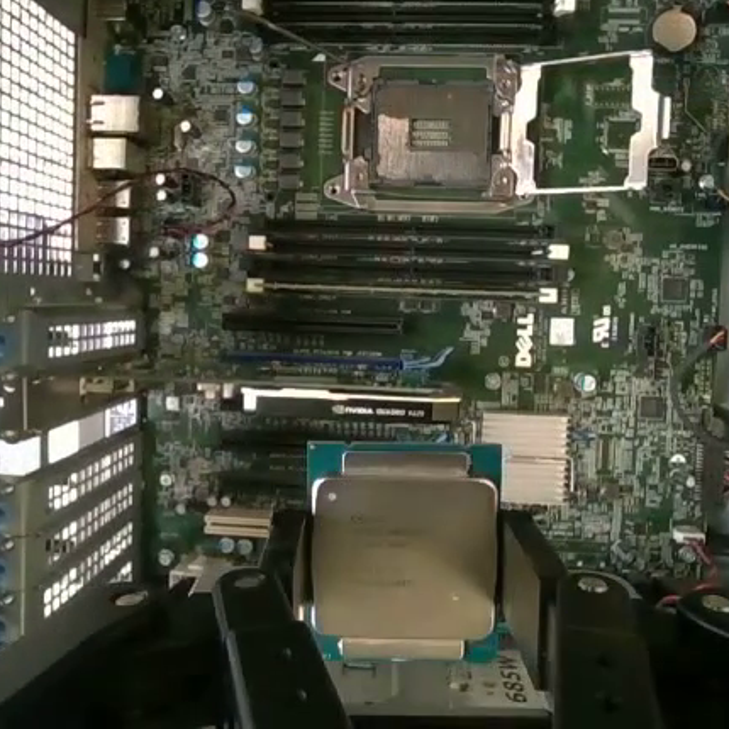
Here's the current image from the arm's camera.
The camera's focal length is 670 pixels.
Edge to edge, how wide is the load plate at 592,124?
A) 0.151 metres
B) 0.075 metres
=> B
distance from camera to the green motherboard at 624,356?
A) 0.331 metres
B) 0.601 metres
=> A
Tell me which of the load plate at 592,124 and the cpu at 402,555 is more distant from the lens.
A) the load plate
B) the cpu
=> A
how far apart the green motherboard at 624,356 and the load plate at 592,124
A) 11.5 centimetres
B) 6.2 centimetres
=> A
